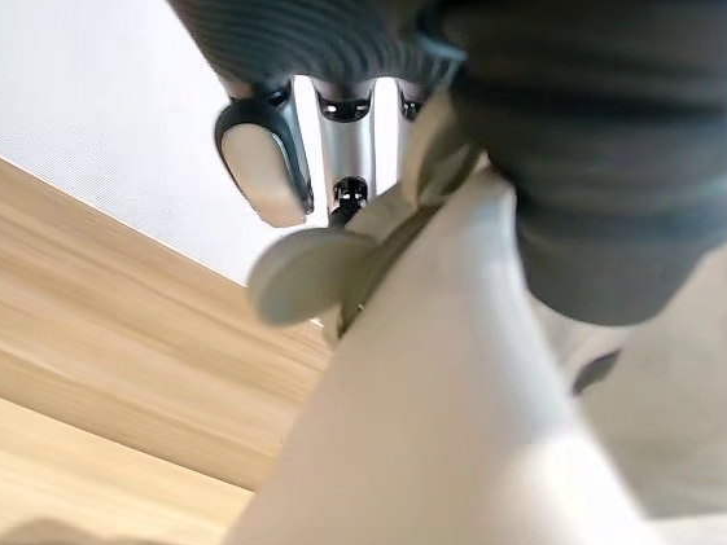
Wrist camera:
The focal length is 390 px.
Of the spot at pixel column 355, row 184 and the spot at pixel column 530, row 227, which lies nearer to the camera? Format: JSON
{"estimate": "spot at pixel column 530, row 227"}

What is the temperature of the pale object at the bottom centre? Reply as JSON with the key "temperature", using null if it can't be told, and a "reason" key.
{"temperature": null, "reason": "A photo can't show how warm or cold the object is."}

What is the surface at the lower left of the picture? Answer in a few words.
A light wood-grain surface

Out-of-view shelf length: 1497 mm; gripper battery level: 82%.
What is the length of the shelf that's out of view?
The out-of-view shelf is 1497 mm long.

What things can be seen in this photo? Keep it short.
Robot fingers, a dark ribbed part, a pale smooth object, a wood-grain surface, a white surface

